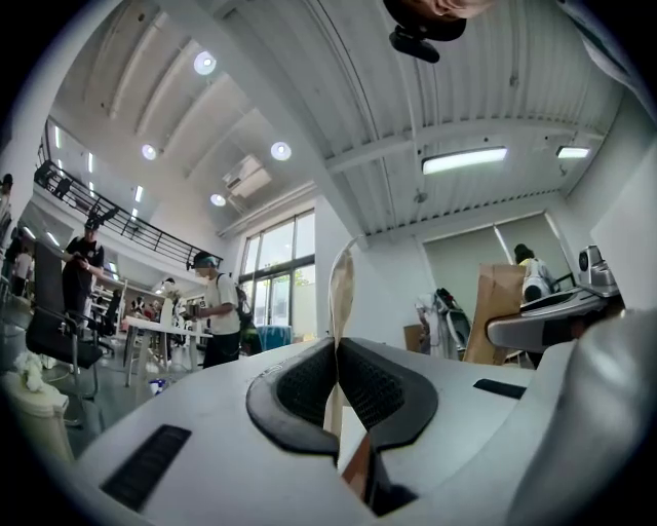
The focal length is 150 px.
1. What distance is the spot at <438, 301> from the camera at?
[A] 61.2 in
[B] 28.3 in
A
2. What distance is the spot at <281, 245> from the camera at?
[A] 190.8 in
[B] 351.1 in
A
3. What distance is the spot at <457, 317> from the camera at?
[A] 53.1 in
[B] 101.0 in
A
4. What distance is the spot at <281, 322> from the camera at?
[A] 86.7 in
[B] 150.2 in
B
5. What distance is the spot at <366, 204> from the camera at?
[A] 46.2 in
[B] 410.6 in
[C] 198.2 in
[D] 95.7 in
D
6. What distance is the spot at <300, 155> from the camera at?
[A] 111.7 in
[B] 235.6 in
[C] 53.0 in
C
